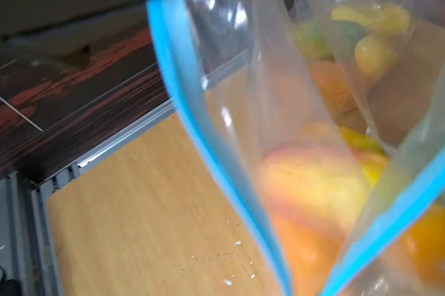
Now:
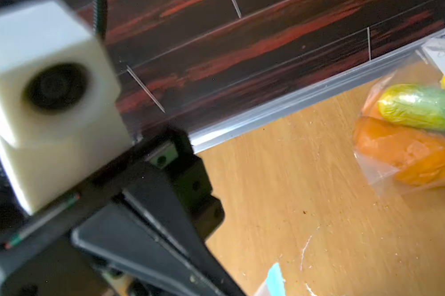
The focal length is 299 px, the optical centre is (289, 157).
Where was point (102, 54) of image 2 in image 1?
moved
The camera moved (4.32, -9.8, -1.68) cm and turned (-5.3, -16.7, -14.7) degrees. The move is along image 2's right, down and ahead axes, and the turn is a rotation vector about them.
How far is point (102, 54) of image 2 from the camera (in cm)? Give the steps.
In image 1: it moved, so can't triangulate
Depth by eye ≈ 8.9 cm
